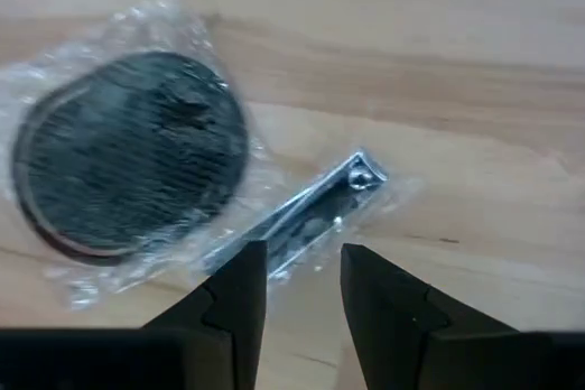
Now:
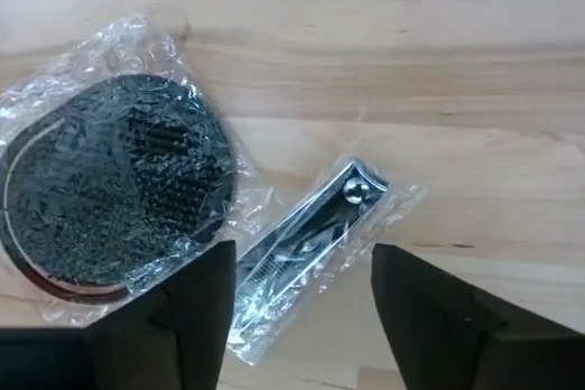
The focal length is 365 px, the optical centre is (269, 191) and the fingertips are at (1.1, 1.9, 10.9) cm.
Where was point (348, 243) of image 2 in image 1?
[345, 228]
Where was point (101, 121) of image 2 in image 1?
[127, 91]
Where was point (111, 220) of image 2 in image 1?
[126, 185]
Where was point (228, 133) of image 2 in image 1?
[245, 116]
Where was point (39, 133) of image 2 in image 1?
[67, 96]
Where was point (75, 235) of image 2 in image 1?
[90, 197]
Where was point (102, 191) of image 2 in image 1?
[121, 156]
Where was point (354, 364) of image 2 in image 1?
[339, 342]
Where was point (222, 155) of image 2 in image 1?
[238, 135]
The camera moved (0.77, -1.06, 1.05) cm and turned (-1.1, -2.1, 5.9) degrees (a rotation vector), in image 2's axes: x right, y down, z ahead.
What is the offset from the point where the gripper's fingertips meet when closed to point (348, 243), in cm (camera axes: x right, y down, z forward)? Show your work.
In image 1: (345, 228)
Lens distortion: small
Without the rotation = (345, 228) rotated by (1.1, 2.1, -5.9) degrees = (362, 212)
Parallax in y = 212 - 243 = -31 px
Pixels from centre = 212 - 191 = 21 px
Depth = (focal length × move down - pixels from centre × move ahead) / parallax = (365 × (-1.06) - 21 × 1.05) / (-31) = (-386.9 - 22.05) / (-31) = -408.95 / (-31) = 13.2 cm
Right of the camera = (x - centre x) × depth / focal length = (348 - 269) × 13.2 / 365 = 2.9 cm
Down from the camera = (y - centre y) × depth / focal length = (243 - 191) × 13.2 / 365 = 1.9 cm
From the fingertips = (right, down, depth) - fingertips = (2.9, 1.9, 13.2) - (1.1, 1.9, 10.9) = (1.8, 0.0, 2.3) cm
Between the fingers? no
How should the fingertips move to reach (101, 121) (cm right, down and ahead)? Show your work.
In image 1: (127, 91)
Lens distortion: small
Without the rotation = (127, 91) rotated by (1.1, 2.1, -5.9) degrees = (132, 99)
Parallax in x = 132 - 101 = 31 px
Pixels from centre = 132 - 269 = -137 px
Depth = (focal length × move right - pixels from centre × move ahead) / parallax = (365 × 0.77 - (-137) × 1.05) / 31 = (281.05 - (-143.85)) / 31 = 424.9 / 31 = 13.7 cm
Right of the camera = (x - centre x) × depth / focal length = (101 - 269) × 13.7 / 365 = -6.3 cm
Down from the camera = (y - centre y) × depth / focal length = (121 - 191) × 13.7 / 365 = -2.6 cm
From the fingertips = (right, down, depth) - fingertips = (-6.3, -2.6, 13.7) - (1.1, 1.9, 10.9) = (-7.4, -4.5, 2.8) cm
Between the fingers? no
